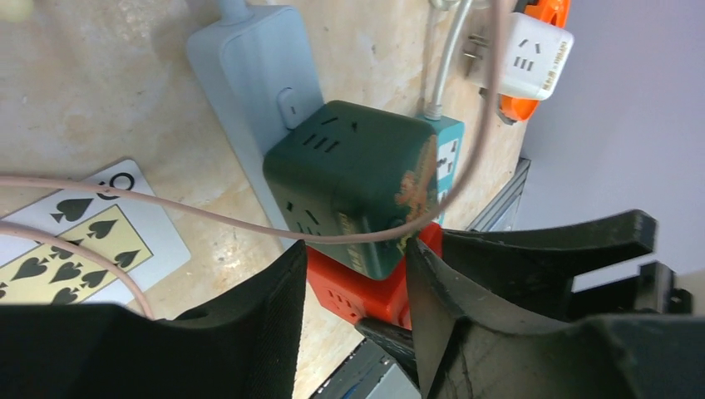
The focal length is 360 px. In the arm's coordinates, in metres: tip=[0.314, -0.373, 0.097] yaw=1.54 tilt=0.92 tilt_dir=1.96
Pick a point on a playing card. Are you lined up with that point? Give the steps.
Playing card: pixel (113, 224)
Spot straight below the gripper: (351, 242)
Offset right in the picture ≈ -0.063 m
Offset up in the picture ≈ 0.008 m
Picture right, in the arm's axes = (cos(yaw), sin(yaw)) = (cos(1.54), sin(1.54)) = (0.031, 1.000)
Picture up, in the arm's axes = (-sin(yaw), cos(yaw)) = (-1.000, 0.031)
Move = offset right * picture right + offset up * picture up = -0.063 * (0.031, 1.000) + 0.008 * (-1.000, 0.031) = (-0.010, -0.063) m
Goal = tip + move = (0.314, -0.373) + (-0.010, -0.063) = (0.304, -0.436) m
Distance to move = sqrt((-0.010)^2 + (-0.063)^2) = 0.064 m
Lined up (within 0.02 m)? 0.064 >= 0.02, so no
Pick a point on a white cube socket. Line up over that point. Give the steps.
White cube socket: pixel (539, 43)
Spot straight below the gripper: (351, 242)
Offset right in the picture ≈ 0.244 m
Offset up in the picture ≈ 0.054 m
Picture right, in the arm's axes = (cos(yaw), sin(yaw)) = (cos(1.54), sin(1.54)) = (0.031, 1.000)
Picture up, in the arm's axes = (-sin(yaw), cos(yaw)) = (-1.000, 0.031)
Move = offset right * picture right + offset up * picture up = 0.244 * (0.031, 1.000) + 0.054 * (-1.000, 0.031) = (-0.046, 0.246) m
Goal = tip + move = (0.314, -0.373) + (-0.046, 0.246) = (0.268, -0.127) m
Distance to move = sqrt((-0.046)^2 + 0.246^2) = 0.250 m
Lined up before the move (within 0.02 m)? 0.250 >= 0.02, so no
